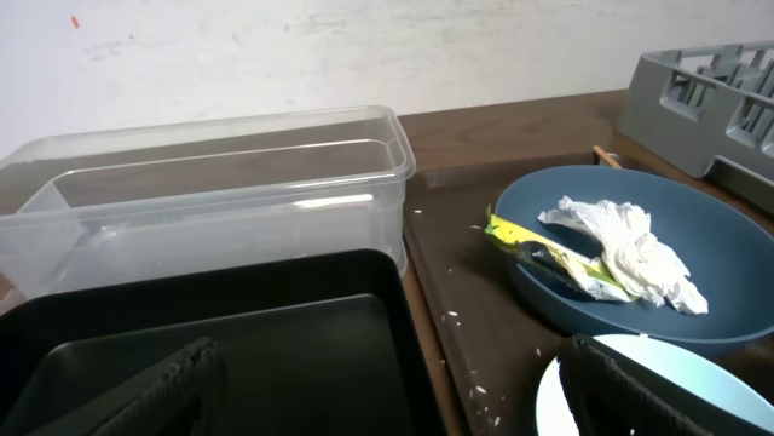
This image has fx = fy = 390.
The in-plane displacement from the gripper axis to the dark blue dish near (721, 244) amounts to 26.7 centimeters right and 8.4 centimeters down.
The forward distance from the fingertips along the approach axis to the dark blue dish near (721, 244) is 20.2 centimeters.
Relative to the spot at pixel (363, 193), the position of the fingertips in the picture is lower.
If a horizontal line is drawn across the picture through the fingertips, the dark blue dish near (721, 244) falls above it.
